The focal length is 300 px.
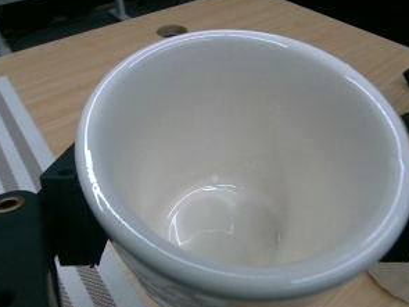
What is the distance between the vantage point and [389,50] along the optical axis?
0.437 m

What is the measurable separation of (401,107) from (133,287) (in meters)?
0.341

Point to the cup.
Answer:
(246, 164)

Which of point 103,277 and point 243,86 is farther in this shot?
point 103,277

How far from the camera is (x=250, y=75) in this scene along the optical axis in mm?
103

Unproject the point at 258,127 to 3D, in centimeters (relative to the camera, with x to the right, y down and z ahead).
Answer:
(2.0, -1.0, 11.1)

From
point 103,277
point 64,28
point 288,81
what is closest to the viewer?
point 288,81

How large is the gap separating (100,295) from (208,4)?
1.715 ft

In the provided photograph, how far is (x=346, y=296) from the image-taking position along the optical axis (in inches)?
7.97

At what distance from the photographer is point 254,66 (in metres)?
0.101

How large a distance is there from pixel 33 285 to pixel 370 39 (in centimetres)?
53.9

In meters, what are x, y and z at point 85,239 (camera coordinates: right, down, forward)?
(-0.031, 0.022, 0.078)

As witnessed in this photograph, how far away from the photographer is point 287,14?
52.8 centimetres

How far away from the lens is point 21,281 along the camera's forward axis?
0.051 metres

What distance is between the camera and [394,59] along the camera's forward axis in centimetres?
42.1

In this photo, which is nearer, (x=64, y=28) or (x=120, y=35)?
(x=120, y=35)

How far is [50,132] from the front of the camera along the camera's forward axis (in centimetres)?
31.7

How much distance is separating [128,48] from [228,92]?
0.385 m
